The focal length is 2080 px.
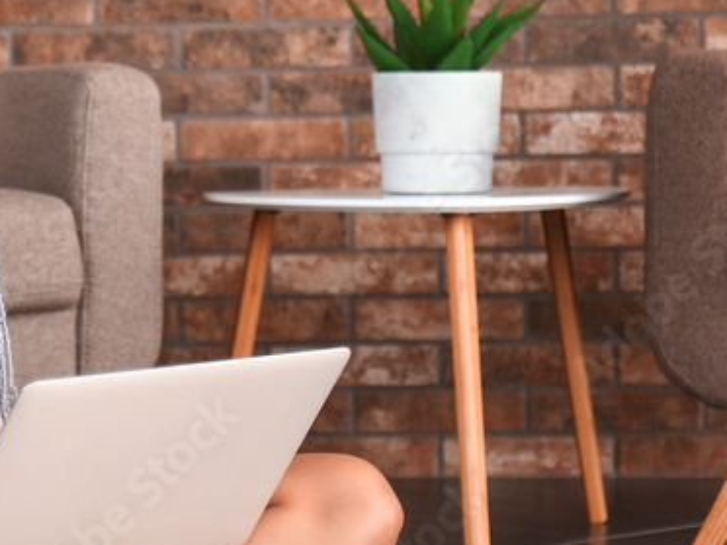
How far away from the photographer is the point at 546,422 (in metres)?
3.32

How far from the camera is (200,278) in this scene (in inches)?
131

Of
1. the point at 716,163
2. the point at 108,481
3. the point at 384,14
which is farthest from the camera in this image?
the point at 384,14

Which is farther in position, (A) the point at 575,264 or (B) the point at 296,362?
(A) the point at 575,264

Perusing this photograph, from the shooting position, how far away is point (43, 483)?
4.48 ft

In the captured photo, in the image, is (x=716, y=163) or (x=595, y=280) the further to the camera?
(x=595, y=280)

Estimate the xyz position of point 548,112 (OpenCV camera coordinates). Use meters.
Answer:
(0.29, -0.25, 3.31)

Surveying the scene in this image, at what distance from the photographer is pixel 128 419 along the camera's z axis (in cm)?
138

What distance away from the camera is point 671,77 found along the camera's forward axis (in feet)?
8.23

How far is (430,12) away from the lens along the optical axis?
2.65 m

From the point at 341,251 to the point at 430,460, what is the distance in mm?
361

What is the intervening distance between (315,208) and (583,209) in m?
0.91

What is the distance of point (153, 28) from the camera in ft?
10.9

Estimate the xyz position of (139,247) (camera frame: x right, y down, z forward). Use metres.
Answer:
(-0.29, -0.03, 2.71)

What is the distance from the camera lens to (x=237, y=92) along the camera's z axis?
10.8 ft

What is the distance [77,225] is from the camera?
2.64m

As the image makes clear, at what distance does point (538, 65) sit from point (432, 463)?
65 centimetres

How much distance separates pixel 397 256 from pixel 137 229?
71cm

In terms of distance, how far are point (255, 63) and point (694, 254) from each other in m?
1.04

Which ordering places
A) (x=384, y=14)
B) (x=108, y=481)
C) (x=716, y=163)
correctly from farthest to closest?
(x=384, y=14) > (x=716, y=163) > (x=108, y=481)

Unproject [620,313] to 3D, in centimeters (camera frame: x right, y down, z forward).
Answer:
(40, 6, 330)

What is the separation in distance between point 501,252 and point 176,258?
516mm

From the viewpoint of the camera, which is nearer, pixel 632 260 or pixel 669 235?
pixel 669 235
